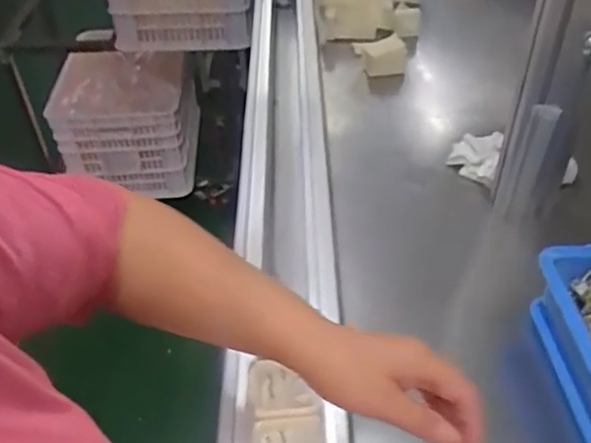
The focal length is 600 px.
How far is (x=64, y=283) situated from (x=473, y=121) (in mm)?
968

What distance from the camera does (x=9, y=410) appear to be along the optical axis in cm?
27.8

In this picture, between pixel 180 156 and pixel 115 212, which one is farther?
pixel 180 156

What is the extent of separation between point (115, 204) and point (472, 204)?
638mm

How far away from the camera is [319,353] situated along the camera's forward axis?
389mm

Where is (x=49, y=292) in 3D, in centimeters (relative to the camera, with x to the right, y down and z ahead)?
(-13.5, 3.9, 33.8)

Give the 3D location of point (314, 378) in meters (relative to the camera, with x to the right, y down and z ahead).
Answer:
(0.012, 0.101, 0.390)

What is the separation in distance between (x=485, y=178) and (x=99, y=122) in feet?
4.032

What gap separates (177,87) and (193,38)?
0.331 metres

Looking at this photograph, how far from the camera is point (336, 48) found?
1.269m

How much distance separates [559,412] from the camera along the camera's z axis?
2.122 ft

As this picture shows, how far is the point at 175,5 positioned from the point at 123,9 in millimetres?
129

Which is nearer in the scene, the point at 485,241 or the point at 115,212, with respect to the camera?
the point at 115,212

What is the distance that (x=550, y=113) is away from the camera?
72.5 cm

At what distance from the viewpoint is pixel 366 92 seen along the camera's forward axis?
116.7 centimetres

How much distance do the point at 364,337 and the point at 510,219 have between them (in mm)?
564

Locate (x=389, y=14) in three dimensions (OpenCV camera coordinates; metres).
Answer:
(0.212, -0.465, 1.342)

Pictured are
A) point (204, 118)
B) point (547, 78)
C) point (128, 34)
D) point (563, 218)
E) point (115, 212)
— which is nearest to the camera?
point (115, 212)

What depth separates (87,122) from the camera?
5.708 feet

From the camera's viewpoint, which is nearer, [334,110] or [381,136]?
[381,136]

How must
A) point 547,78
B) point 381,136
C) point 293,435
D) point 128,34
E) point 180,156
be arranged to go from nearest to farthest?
point 293,435, point 547,78, point 381,136, point 128,34, point 180,156

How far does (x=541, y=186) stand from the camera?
2.719 ft

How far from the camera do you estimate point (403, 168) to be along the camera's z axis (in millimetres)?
976
